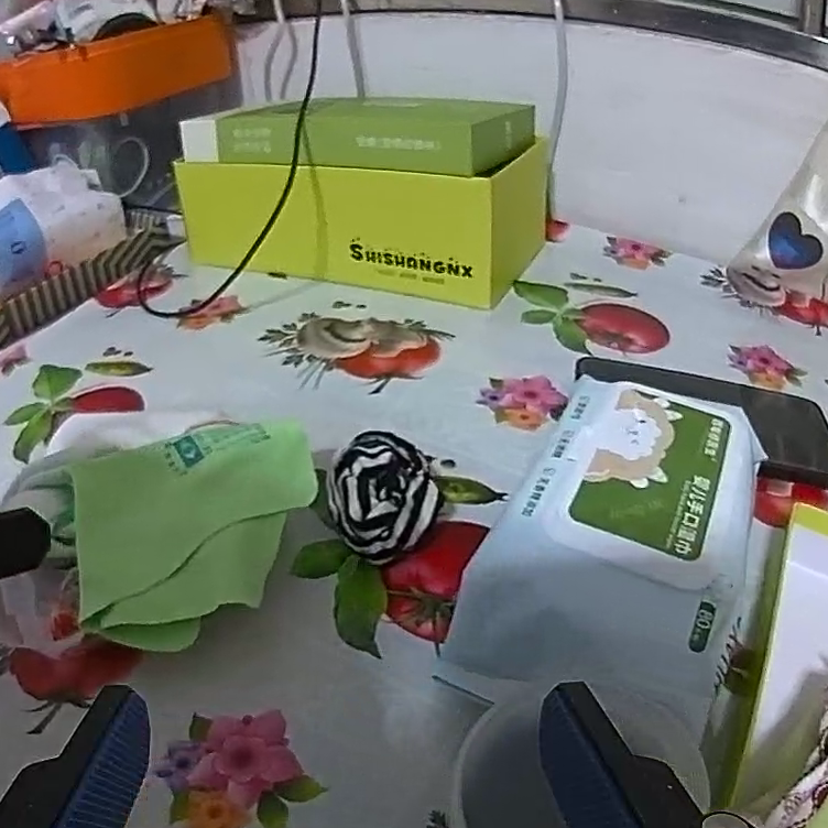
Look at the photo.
Q: If a pointer moved straight across the picture from right to left, would it pass the wipes pack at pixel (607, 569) before the striped fabric ball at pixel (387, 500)?
A: yes
Q: On a mirror-reversed display of this view, which side of the striped fabric ball would the phone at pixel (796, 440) show up on, right or left?
A: left
Q: Suppose the phone and a cup placed at the exact middle of the image trade positions. Which way does the phone travel, left or right?
A: left
Q: Does dragging the wipes pack leftward take it away from the middle of the image?
A: no
